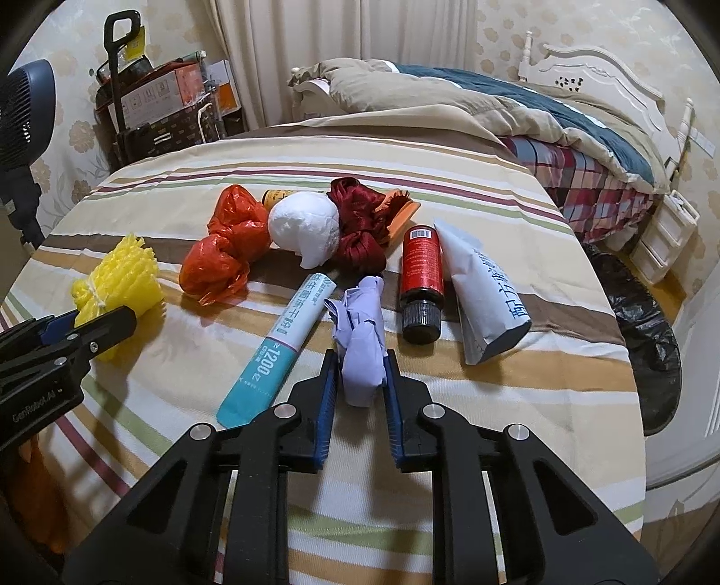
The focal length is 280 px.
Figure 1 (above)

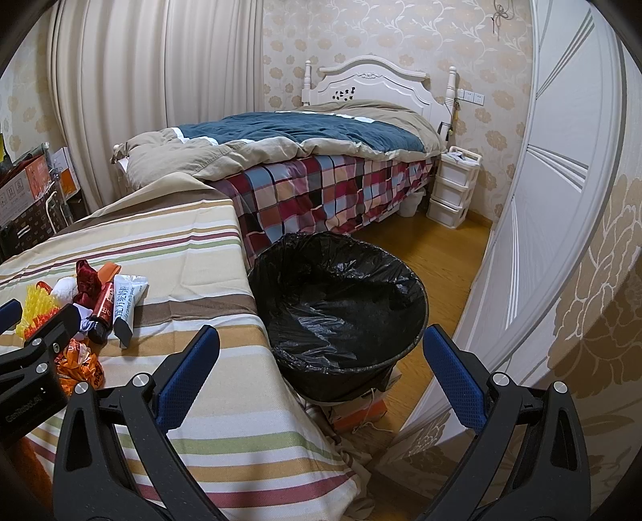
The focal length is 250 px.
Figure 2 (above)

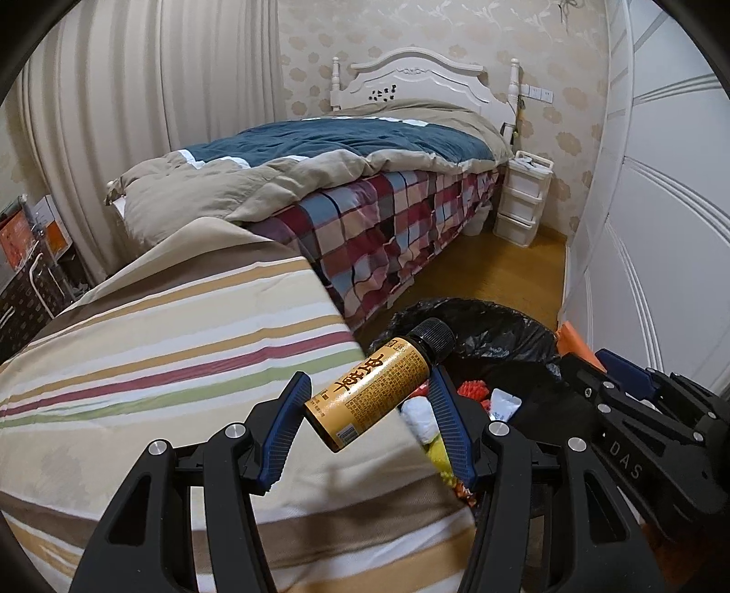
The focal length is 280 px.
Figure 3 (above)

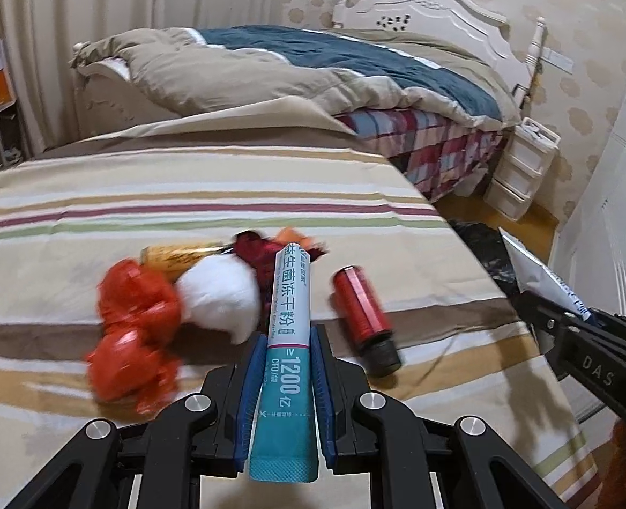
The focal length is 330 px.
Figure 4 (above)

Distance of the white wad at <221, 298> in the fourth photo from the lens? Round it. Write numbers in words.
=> Six inches
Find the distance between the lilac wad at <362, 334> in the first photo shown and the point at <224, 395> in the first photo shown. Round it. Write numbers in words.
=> Three inches
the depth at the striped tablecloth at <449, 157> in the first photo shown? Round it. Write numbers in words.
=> Eleven inches
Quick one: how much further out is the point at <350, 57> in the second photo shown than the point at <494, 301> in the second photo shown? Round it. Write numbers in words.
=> Fifty inches
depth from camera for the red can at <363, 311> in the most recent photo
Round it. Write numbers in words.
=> Seven inches
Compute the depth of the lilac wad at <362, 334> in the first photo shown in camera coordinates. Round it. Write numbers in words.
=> Four inches
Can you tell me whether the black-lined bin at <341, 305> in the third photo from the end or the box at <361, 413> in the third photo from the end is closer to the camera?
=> The black-lined bin
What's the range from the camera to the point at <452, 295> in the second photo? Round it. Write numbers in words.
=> Forty-four inches
